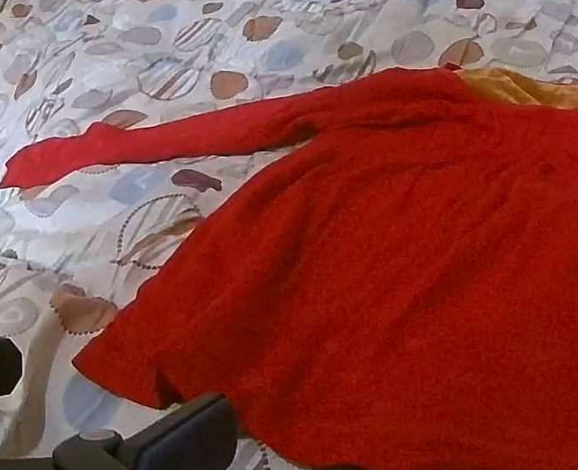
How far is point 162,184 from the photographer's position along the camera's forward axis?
1.836 feet

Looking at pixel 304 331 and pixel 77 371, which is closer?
pixel 304 331

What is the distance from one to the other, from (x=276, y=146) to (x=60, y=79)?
16.53 inches

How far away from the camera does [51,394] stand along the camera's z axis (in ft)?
1.25

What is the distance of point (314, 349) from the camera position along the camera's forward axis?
1.032 feet

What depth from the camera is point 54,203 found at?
0.59 m

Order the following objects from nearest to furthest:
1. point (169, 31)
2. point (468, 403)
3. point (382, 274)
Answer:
point (468, 403), point (382, 274), point (169, 31)

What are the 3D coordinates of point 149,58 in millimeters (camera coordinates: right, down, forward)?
(-208, -249, 897)

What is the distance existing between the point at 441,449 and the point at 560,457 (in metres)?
0.05

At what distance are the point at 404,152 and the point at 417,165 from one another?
36mm

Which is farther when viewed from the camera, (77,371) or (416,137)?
(416,137)

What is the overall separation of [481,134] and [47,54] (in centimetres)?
75.2

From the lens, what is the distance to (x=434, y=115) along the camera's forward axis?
595 mm

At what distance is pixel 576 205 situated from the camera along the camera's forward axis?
0.36m

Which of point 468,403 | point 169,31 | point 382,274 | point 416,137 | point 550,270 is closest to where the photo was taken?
point 468,403

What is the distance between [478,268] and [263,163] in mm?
292

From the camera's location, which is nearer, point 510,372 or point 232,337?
point 510,372

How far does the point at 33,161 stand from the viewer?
2.369 feet

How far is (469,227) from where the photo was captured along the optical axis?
0.37m

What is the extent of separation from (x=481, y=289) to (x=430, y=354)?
0.05m

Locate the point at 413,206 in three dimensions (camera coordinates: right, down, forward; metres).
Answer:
(0.084, -0.020, 0.433)

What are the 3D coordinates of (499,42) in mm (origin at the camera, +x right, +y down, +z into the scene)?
(261, -248, 769)

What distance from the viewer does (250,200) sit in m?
0.48
